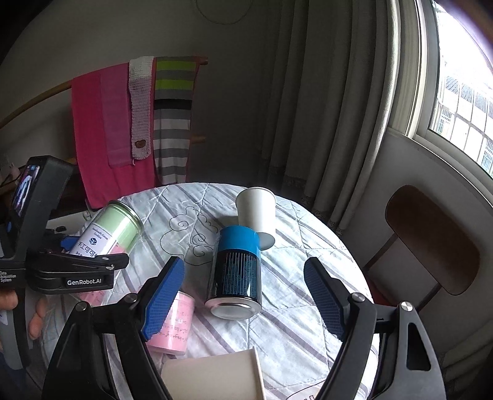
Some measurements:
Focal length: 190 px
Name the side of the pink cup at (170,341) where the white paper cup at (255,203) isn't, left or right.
Left.
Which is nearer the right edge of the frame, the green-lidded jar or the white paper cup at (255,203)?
The white paper cup.
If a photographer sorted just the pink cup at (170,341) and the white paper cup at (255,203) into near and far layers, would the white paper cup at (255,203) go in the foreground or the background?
The background.
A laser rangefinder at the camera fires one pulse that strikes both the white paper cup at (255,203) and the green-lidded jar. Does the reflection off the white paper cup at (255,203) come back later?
Yes.
